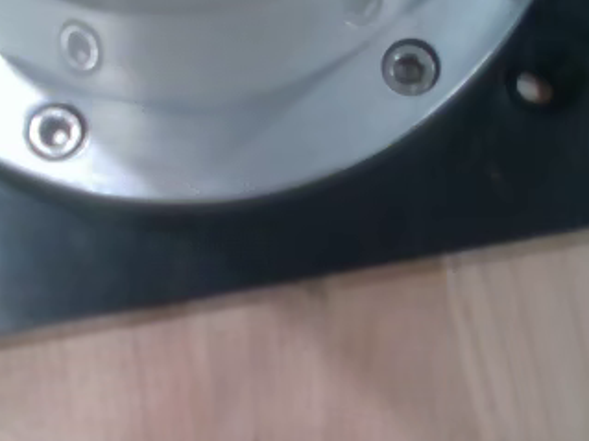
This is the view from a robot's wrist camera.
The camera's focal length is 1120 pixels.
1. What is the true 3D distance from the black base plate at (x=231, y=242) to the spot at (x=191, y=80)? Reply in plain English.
My estimate is 1.1 inches.
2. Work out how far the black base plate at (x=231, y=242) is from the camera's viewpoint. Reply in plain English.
It's 6.9 inches away.
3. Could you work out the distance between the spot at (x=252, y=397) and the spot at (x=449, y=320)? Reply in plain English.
Looks like 1.3 inches.
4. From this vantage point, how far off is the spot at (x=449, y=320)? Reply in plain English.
I'd estimate 7.0 inches.
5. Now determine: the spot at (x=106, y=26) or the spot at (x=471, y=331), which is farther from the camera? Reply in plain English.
The farther one is the spot at (x=471, y=331).
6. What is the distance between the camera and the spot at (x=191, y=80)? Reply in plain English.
Close to 6.3 inches.
